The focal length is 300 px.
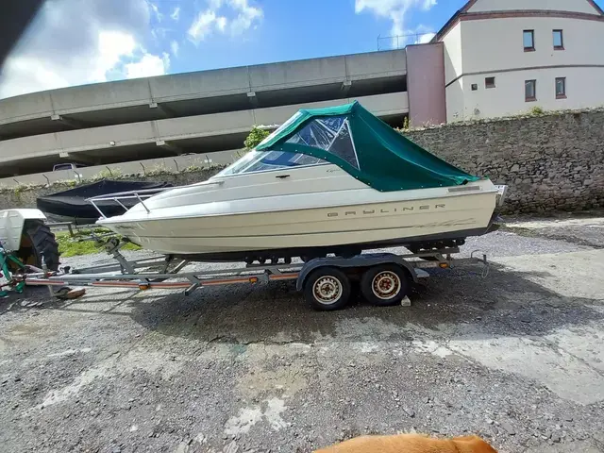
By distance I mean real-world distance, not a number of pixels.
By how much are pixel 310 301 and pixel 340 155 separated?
67.1 inches

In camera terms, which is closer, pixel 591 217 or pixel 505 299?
pixel 505 299

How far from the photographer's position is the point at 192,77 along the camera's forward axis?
65.8 feet

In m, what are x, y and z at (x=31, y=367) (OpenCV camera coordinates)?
(-2.51, 1.31, 2.77)

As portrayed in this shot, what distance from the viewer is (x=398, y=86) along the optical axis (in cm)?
2166

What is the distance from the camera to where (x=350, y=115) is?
351 centimetres

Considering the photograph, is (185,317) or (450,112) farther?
(450,112)

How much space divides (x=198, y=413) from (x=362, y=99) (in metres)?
20.3

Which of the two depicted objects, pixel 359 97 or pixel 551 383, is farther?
pixel 359 97

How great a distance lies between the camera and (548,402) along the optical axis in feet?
6.42

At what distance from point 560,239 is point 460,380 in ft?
20.2

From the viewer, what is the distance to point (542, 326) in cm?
288

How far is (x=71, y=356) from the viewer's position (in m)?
2.92

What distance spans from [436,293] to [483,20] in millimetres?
21483

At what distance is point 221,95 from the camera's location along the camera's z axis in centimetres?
2041

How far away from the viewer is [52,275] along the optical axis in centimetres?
415

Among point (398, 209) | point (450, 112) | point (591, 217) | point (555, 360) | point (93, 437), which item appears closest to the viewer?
point (93, 437)

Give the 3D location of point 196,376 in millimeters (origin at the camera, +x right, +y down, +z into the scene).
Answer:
(-868, 1234, 2465)

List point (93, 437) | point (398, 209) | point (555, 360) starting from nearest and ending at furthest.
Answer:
point (93, 437), point (555, 360), point (398, 209)

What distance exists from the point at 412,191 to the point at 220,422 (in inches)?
110

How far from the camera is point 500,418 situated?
1851 mm

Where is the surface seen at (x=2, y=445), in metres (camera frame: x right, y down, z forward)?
(-1.93, 1.41, 1.92)

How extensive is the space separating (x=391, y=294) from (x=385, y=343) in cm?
83
